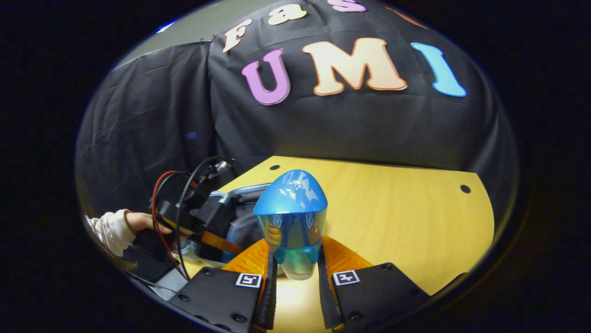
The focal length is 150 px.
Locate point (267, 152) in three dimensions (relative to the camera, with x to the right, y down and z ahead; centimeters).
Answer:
(-17.0, -13.0, 91.2)

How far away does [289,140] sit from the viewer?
2.534 ft

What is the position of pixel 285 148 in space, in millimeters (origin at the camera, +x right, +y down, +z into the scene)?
(-54, -139, 822)

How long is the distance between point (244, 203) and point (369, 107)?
1.998 feet

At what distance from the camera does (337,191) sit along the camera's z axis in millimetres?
479

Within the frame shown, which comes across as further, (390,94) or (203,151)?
(203,151)

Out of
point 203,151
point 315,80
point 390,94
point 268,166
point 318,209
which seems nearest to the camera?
point 318,209

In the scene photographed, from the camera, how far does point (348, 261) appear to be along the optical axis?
0.083 m

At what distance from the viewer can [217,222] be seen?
0.351m

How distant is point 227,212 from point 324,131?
535 mm

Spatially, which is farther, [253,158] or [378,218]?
[253,158]

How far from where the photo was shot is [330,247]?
106 mm

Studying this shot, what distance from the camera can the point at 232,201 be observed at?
1.511 ft

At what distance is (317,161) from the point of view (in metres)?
0.718

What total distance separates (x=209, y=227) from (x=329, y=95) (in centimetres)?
66.5

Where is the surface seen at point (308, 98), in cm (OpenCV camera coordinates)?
(6.1, -35.9, 58.7)

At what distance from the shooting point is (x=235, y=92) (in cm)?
79.0

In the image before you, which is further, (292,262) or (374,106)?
(374,106)

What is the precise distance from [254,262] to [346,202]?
1.261 ft

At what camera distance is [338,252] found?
0.097 metres

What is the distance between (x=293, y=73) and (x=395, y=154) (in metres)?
0.605

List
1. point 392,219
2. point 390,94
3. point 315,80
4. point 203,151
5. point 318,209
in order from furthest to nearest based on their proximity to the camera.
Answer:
point 203,151, point 315,80, point 390,94, point 392,219, point 318,209

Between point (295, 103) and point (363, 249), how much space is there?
0.683 meters
